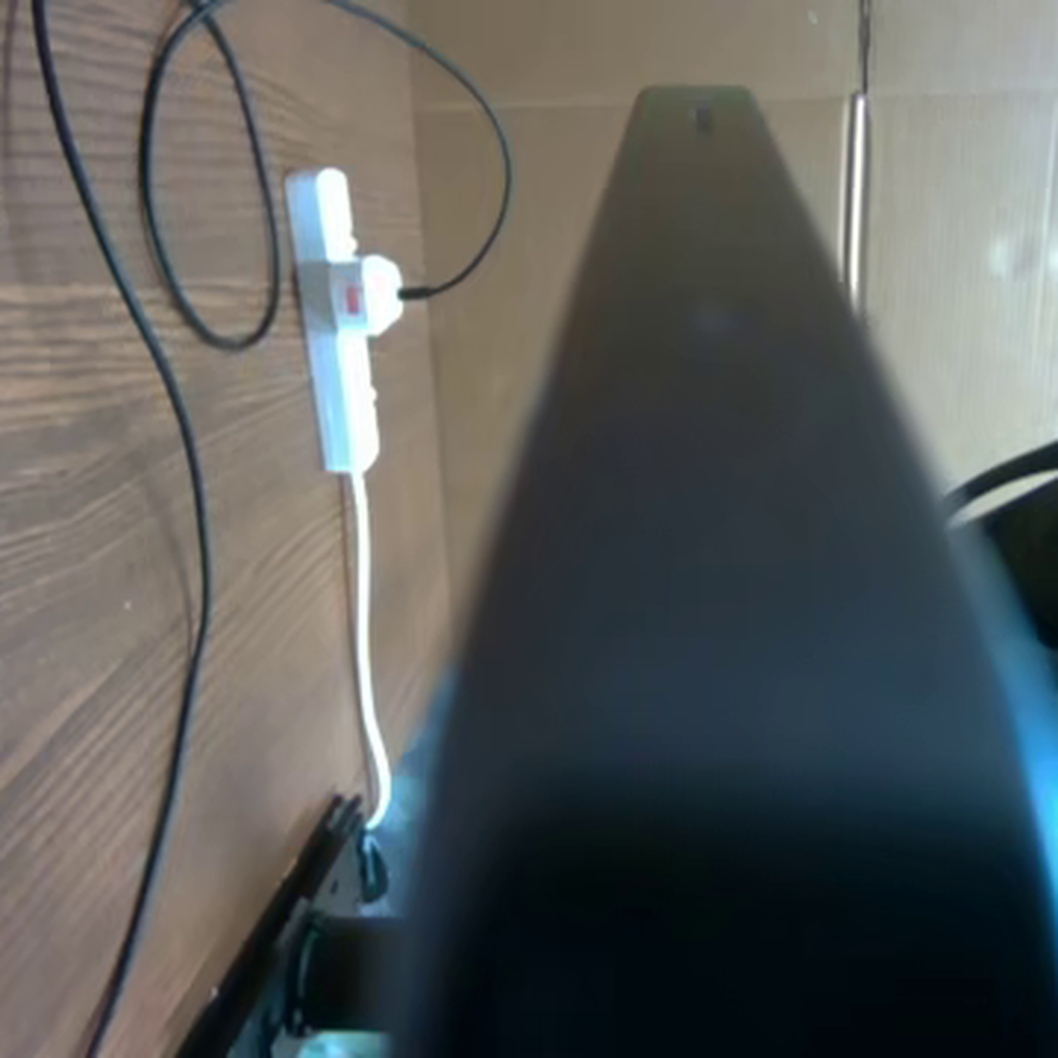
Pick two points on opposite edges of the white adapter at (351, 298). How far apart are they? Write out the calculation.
Physical span ≈ 20.5 cm
Endpoints: (332, 169), (375, 457)
Apparent span = √((375 - 332)² + (457 - 169)²) = 291 px
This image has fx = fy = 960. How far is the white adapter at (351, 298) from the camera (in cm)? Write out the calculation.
Depth = focal length × physical span / apparent span = 960 × 20.5 / 291 = 67.6 cm
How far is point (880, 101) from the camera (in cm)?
94.0
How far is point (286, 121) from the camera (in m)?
0.623
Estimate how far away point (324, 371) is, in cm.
66.6
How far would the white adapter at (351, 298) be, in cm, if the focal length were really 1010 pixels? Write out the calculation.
Depth = focal length × physical span / apparent span = 1010 × 20.5 / 291 = 71.2 cm
